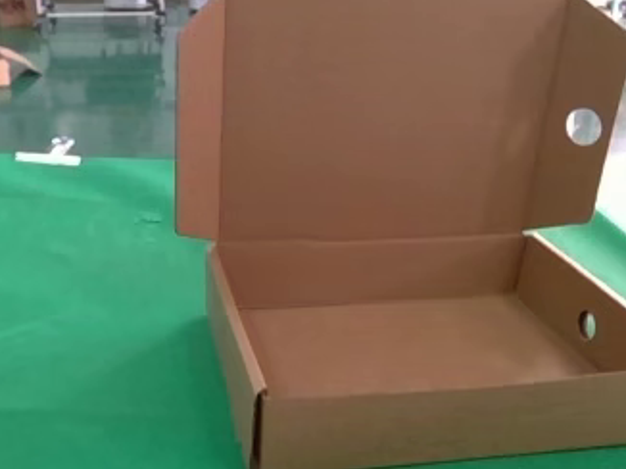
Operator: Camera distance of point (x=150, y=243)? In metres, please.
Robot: 0.610
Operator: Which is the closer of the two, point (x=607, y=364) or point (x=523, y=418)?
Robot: point (x=523, y=418)
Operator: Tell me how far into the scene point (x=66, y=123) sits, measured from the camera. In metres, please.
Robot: 2.889
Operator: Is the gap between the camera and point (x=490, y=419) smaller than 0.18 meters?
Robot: No
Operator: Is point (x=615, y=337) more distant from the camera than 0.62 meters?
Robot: No
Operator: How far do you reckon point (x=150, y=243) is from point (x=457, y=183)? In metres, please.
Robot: 0.251
